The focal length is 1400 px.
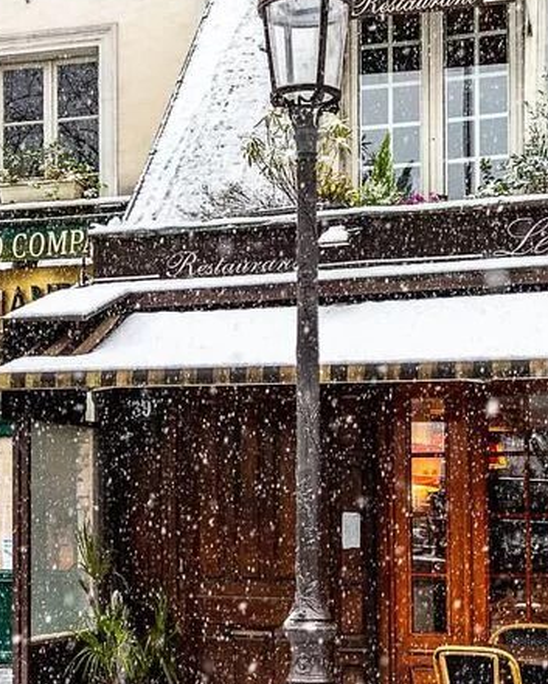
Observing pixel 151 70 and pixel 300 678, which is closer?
pixel 300 678

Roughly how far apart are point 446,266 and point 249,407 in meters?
1.81

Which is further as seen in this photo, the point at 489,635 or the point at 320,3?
the point at 489,635

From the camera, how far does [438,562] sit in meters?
9.82

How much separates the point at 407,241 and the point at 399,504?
6.13ft

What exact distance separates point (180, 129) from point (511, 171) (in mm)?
2866

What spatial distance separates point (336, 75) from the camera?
6.75 meters

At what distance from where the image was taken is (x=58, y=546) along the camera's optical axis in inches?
389

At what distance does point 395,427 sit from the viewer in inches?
394

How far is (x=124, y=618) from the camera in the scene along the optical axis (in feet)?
32.2

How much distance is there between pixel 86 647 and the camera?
32.3 feet

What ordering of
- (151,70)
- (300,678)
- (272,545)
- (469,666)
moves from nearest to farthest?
(300,678) < (469,666) < (272,545) < (151,70)

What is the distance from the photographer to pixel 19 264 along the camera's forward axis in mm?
14222

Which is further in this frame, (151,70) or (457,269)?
(151,70)

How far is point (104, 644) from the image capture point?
9.65 meters

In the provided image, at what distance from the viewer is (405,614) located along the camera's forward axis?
984cm

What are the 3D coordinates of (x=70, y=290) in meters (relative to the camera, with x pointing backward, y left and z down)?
(-10.70, 1.54, -0.38)

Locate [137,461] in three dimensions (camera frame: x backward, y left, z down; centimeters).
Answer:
(-1047, 103, 90)

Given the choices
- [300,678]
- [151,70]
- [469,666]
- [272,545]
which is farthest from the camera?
[151,70]

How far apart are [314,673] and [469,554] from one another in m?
3.53

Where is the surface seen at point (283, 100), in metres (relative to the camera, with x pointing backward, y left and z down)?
(-6.83, -0.05, -1.15)

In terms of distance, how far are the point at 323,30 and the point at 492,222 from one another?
10.6 feet

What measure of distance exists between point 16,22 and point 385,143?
5.43 m
